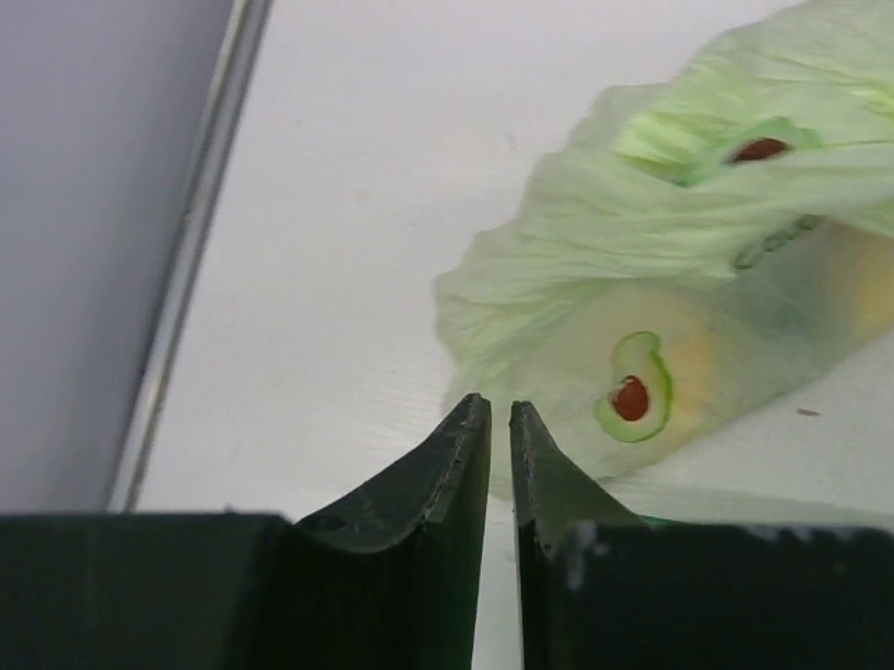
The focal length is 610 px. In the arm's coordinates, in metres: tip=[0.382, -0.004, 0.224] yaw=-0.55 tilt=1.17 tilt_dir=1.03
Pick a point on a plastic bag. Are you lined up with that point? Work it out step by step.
Plastic bag: pixel (780, 194)
Spot straight below the gripper: (524, 472)
Gap right in the picture ≈ 0.092 m
Gap up in the picture ≈ 0.080 m
Picture right, in the arm's axes = (cos(yaw), sin(yaw)) = (cos(-0.55), sin(-0.55)) = (0.853, -0.523)
Picture up, in the arm's axes = (-sin(yaw), cos(yaw)) = (0.523, 0.853)
Move = gap right * picture right + gap up * picture up = 0.092 * (0.853, -0.523) + 0.080 * (0.523, 0.853) = (0.120, 0.020) m
Goal = tip + move = (0.382, -0.004) + (0.120, 0.020) = (0.502, 0.016) m
Distance to move = sqrt(0.120^2 + 0.020^2) = 0.122 m
Lined up (within 0.02 m)? 0.122 >= 0.02, so no
